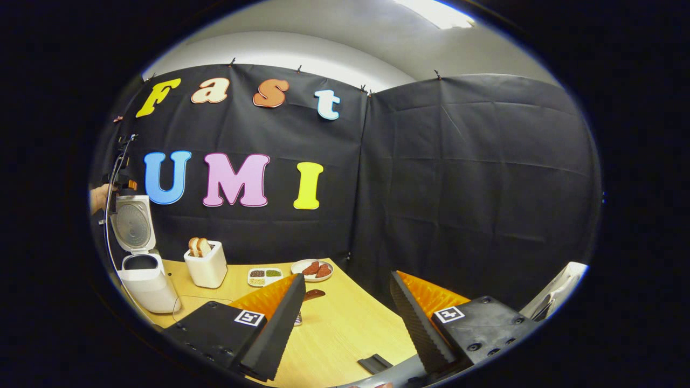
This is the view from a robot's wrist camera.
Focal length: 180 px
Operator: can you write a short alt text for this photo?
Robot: fisheye view of a two-jawed gripper over a table with kitchen items, with colourful letters on a black curtain behind.
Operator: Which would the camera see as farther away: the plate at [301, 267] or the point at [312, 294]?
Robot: the plate
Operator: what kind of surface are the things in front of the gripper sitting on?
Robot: they're on a light wood-coloured table.
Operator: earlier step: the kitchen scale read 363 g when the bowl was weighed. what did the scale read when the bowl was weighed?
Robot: the scale read 363 g.
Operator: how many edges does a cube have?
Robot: twelve edges
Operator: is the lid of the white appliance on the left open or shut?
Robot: its lid is open, standing up at the back.
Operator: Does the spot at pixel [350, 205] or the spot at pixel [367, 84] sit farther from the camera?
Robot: the spot at pixel [367, 84]
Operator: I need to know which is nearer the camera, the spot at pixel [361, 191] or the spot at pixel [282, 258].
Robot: the spot at pixel [282, 258]
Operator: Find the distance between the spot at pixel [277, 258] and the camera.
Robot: 91.9 cm
